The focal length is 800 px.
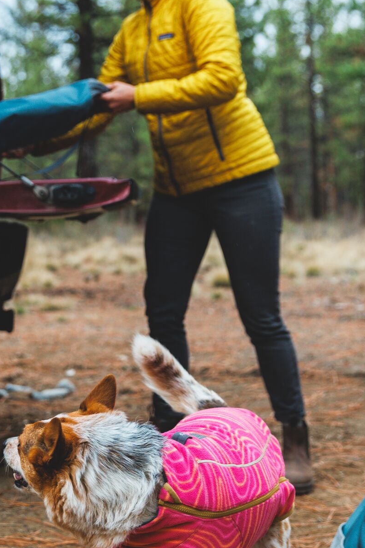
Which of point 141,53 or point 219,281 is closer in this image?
point 141,53

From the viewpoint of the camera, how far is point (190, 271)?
3722mm

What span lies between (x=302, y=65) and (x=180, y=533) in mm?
38214

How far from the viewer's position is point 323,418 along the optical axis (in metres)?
4.91

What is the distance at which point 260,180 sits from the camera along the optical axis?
11.8 ft

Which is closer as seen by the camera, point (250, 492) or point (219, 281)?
point (250, 492)

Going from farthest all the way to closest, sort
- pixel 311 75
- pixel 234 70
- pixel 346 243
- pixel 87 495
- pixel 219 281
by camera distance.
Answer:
pixel 311 75 → pixel 346 243 → pixel 219 281 → pixel 234 70 → pixel 87 495

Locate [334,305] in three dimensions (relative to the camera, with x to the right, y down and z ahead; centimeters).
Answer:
(190, 40, 1035)

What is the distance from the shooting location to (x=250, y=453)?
210 centimetres

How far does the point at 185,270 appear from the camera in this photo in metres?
3.69

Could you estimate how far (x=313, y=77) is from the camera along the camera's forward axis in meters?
39.3

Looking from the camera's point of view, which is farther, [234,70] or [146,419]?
[146,419]

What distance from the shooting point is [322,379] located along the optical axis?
604cm

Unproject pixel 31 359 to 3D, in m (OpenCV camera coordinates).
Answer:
(-1.24, 0.70, 6.49)

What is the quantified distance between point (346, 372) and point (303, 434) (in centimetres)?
270

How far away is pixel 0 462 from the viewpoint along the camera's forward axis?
3942 millimetres

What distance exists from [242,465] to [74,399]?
319 cm

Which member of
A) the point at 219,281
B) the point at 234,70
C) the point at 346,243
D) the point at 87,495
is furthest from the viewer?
the point at 346,243

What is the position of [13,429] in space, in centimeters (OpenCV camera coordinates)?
(-95, 87, 440)

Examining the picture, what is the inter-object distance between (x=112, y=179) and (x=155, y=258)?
471mm

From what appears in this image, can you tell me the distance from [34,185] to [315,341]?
496 cm

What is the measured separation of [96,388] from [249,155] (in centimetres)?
168
